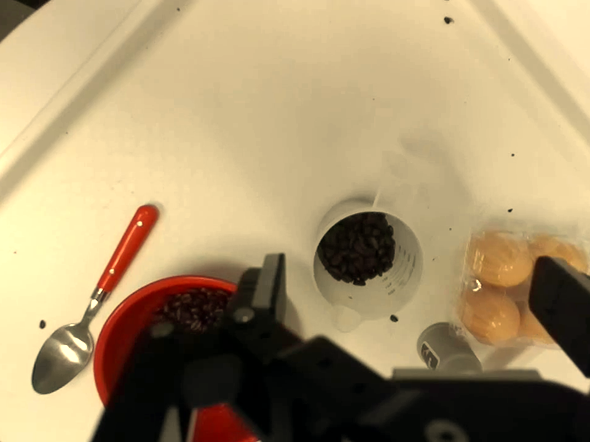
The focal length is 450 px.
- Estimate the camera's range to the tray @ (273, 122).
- ~388 millimetres.
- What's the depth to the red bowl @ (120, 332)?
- ~387 millimetres.
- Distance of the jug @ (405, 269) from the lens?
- ~392 millimetres.
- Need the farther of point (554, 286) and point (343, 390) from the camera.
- Point (554, 286).
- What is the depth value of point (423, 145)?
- ~394 millimetres.
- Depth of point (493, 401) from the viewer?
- ~88 millimetres.
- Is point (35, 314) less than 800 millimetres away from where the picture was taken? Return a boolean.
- True
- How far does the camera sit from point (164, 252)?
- ~412 millimetres.
